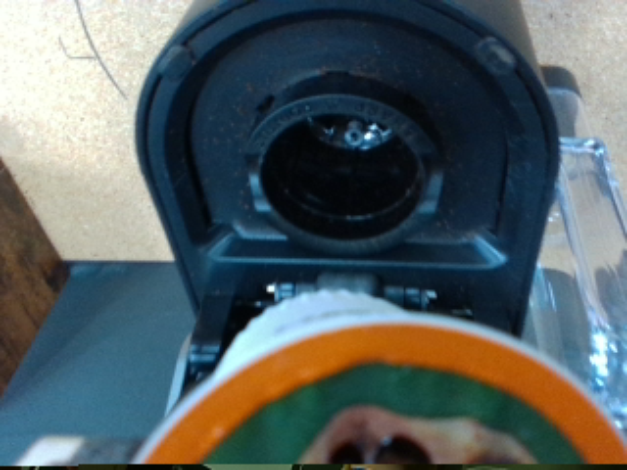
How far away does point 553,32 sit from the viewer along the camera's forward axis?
414 mm

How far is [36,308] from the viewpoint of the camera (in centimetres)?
60.3

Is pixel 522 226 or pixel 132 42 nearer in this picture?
pixel 522 226

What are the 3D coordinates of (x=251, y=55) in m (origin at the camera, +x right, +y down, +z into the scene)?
(-0.019, -0.047, 0.159)

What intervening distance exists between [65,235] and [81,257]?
0.106 feet

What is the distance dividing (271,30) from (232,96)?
2.5cm

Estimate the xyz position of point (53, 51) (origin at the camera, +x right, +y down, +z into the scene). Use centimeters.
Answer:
(-21.1, -14.2, 47.1)

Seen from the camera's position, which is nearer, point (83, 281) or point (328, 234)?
point (328, 234)

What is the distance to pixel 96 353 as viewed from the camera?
563 millimetres

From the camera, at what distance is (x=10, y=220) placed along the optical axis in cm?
57.0

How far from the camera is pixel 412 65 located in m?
0.156

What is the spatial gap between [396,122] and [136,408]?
1.412 ft

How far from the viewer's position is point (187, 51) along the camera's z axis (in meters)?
0.151

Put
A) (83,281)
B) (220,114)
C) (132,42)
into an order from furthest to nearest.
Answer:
(83,281)
(132,42)
(220,114)

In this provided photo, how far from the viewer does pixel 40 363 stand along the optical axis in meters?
0.570

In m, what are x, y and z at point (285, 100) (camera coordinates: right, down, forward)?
(-0.010, -0.036, 0.162)

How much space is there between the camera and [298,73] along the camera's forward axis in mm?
162

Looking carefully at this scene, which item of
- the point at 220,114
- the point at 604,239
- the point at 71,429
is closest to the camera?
the point at 220,114

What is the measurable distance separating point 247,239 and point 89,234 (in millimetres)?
462

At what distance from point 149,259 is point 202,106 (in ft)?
1.600

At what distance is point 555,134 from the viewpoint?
156 millimetres

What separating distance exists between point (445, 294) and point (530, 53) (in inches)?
3.33
